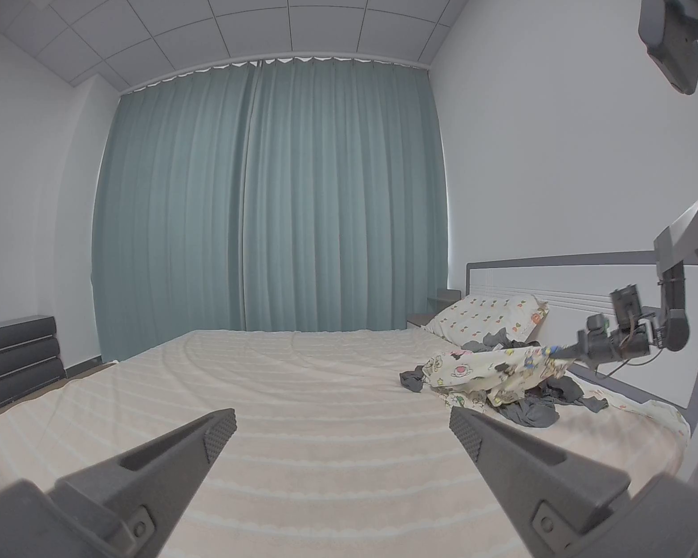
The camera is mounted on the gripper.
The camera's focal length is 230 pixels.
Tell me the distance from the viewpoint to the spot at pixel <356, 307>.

Estimated at 5.9 feet.

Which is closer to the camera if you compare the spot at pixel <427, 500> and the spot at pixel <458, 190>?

The spot at pixel <427, 500> is in front.

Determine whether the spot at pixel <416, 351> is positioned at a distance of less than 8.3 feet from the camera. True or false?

True.

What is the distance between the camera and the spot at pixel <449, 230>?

6.1 feet, roughly.

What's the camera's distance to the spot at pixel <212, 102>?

About 5.3 feet from the camera.

